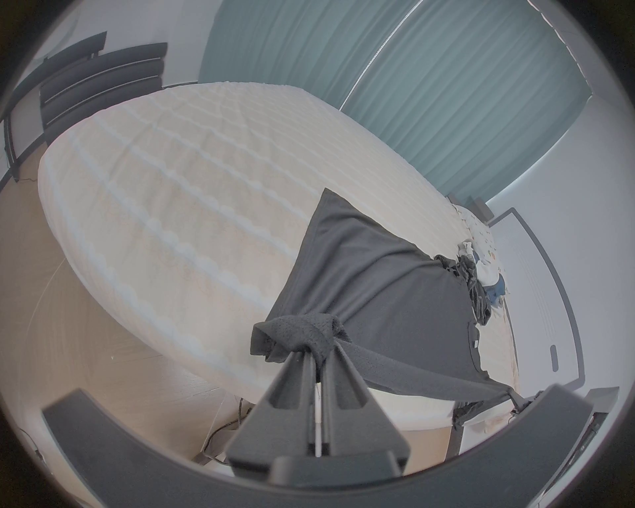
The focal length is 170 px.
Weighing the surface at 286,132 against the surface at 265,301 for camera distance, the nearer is the surface at 265,301.
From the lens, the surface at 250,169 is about 10.8 inches away.
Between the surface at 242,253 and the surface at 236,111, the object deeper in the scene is the surface at 236,111.
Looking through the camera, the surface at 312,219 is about 11.1 inches away.
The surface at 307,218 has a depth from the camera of 11.0 inches.
